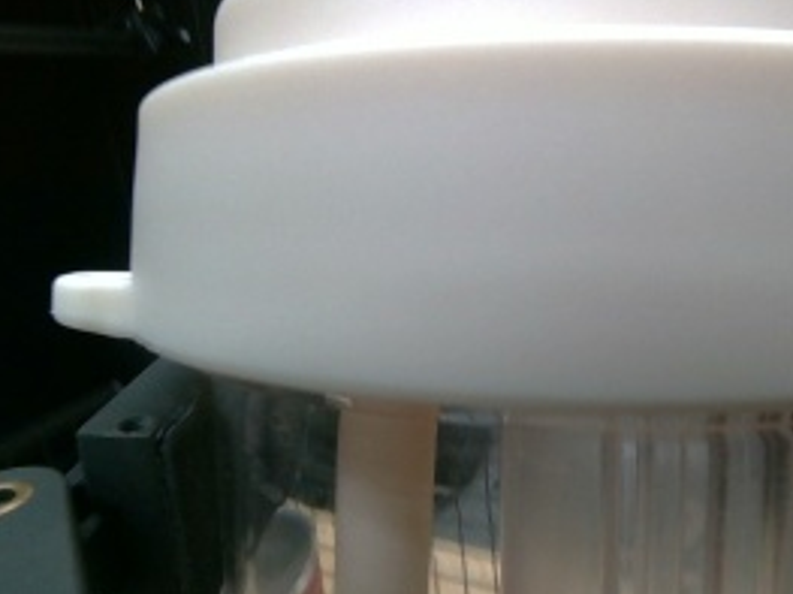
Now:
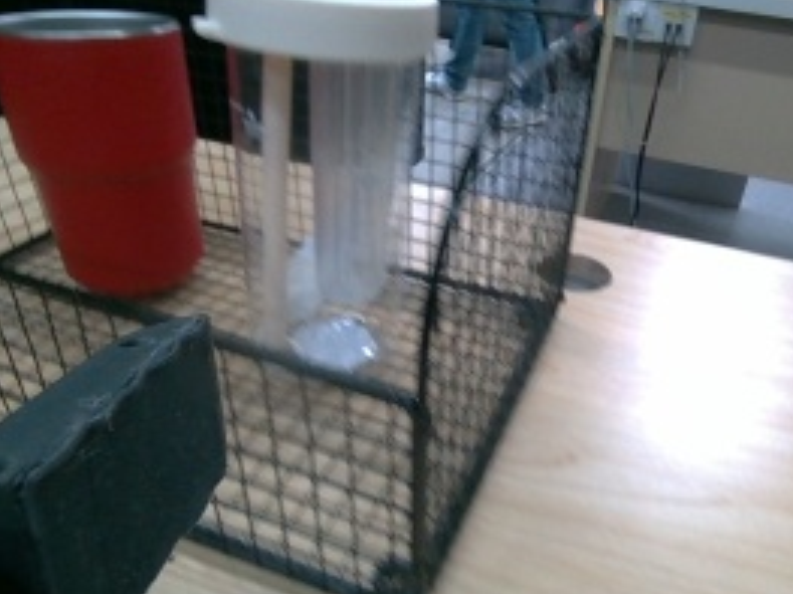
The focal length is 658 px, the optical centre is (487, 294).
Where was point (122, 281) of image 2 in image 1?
out of view
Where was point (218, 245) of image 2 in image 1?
out of view
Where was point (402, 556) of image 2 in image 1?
out of view
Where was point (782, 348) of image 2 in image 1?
out of view
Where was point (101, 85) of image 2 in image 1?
out of view
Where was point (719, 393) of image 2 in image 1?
out of view
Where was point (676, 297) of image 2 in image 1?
out of view
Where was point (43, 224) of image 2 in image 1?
out of view
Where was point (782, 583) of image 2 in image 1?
out of view
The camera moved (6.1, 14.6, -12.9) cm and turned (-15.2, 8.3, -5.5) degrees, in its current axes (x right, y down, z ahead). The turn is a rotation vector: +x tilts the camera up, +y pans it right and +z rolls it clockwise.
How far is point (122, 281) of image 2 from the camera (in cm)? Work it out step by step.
Same point in image 1: out of view, so can't triangulate
Estimated depth ~ 34.3 cm
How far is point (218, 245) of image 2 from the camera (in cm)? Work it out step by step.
Same point in image 1: out of view, so can't triangulate
Estimated depth ~ 42.7 cm
